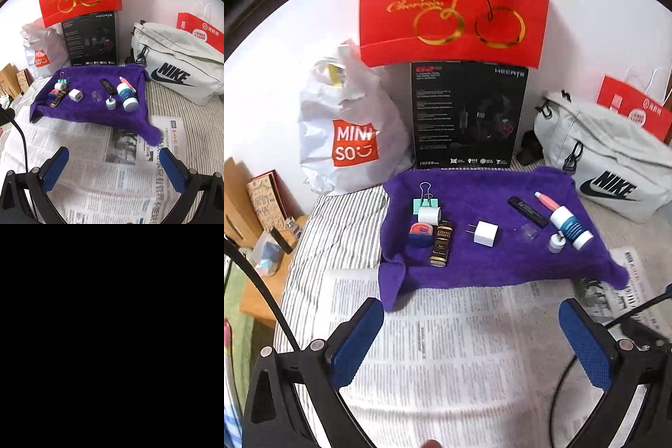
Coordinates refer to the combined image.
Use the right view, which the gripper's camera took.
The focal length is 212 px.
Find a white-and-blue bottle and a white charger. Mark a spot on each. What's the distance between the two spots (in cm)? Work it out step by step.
White-and-blue bottle: at (569, 225), depth ≈ 31.0 cm
White charger: at (486, 233), depth ≈ 29.6 cm
Offset across the image ≈ 13.5 cm
Depth offset = 31.0 - 29.6 = 1.4 cm
Straight-line distance = √(offset across the image² + depth offset²) = √(13.5² + 1.4²) = 13.6 cm
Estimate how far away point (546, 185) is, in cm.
39.4
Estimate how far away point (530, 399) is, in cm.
18.4
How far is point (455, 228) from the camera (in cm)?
33.0
